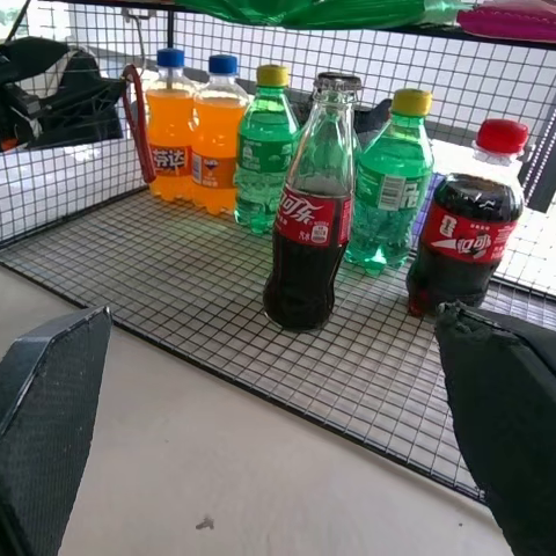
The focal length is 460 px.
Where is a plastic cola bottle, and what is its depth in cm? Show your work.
Position in the image: (467, 220)
Edge pixels: (430, 312), (512, 122)
Span in pixels = √((512 - 430)² + (312 - 122)²) = 207 px
True span ≈ 14.4 cm
Distance from the camera = focal length · true span / span in pixels = 460 · 14.4 / 207 = 32.0 cm
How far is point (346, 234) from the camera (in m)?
0.313
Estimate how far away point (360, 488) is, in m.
0.240
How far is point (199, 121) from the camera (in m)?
0.468
